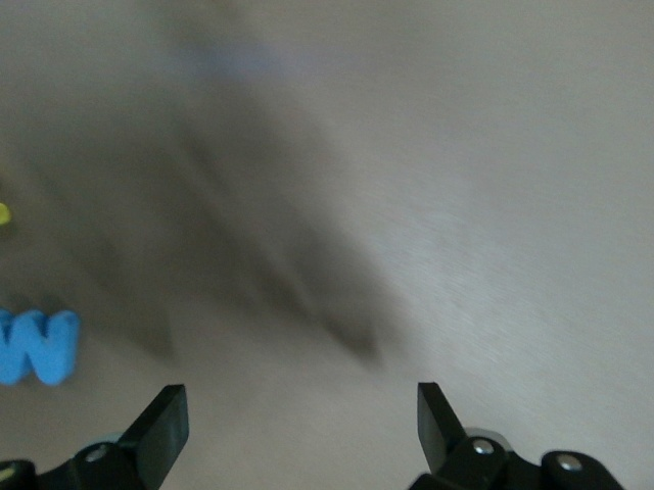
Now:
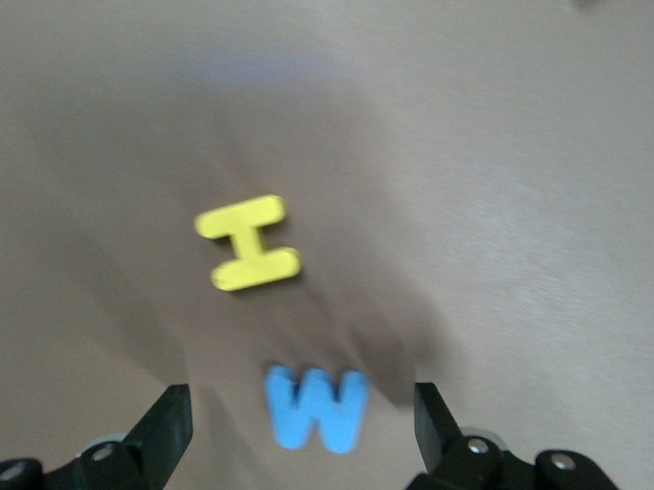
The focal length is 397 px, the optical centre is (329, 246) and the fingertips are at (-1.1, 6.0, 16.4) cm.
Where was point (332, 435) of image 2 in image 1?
[41, 367]
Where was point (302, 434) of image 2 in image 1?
[16, 369]
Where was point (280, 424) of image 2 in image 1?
out of view
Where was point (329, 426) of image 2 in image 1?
[38, 359]
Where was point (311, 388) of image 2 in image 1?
[23, 326]
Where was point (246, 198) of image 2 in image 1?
out of view
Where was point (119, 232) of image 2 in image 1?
out of view
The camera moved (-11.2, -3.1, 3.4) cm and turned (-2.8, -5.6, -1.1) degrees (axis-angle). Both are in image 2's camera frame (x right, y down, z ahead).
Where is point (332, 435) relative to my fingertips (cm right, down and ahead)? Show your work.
Same point in image 1: (41, 367)
Lens distortion: small
With the camera's turn undone = (41, 367) rotated by (2.8, 5.6, 1.1) degrees = (98, 335)
Disparity in x = 98 − 332 = -234 px
Pixels from centre = 98 − 329 = -231 px
Depth = (focal length × move right − pixels from centre × move ahead) / disparity = (397 × (-11.2) − (-231) × 3.4) / (-234) = (-4446.4 − (-785.4)) / (-234) = -3661 / (-234) = 15.6 cm
Right of the camera = (x − centre x) × depth / focal length = (332 − 329) × 15.6 / 397 = 0.1 cm
Down from the camera = (y − centre y) × depth / focal length = (435 − 246) × 15.6 / 397 = 7.4 cm
From the fingertips = (right, down, depth) − fingertips = (0.1, 7.4, 15.6) − (-1.1, 6.0, 16.4) = (1.2, 1.4, -0.8) cm
Between the fingers? maybe
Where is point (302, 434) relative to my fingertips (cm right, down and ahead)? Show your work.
Same point in image 1: (16, 369)
Lens distortion: small
With the camera's turn undone = (16, 369) rotated by (2.8, 5.6, 1.1) degrees = (76, 335)
Disparity in x = 76 − 302 = -226 px
Pixels from centre = 76 − 329 = -253 px
Depth = (focal length × move right − pixels from centre × move ahead) / disparity = (397 × (-11.2) − (-253) × 3.4) / (-226) = (-4446.4 − (-860.2)) / (-226) = -3586.2 / (-226) = 15.9 cm
Right of the camera = (x − centre x) × depth / focal length = (302 − 329) × 15.9 / 397 = -1.1 cm
Down from the camera = (y − centre y) × depth / focal length = (434 − 246) × 15.9 / 397 = 7.5 cm
From the fingertips = (right, down, depth) − fingertips = (-1.1, 7.5, 15.9) − (-1.1, 6.0, 16.4) = (0.0, 1.5, -0.5) cm
Between the fingers? maybe
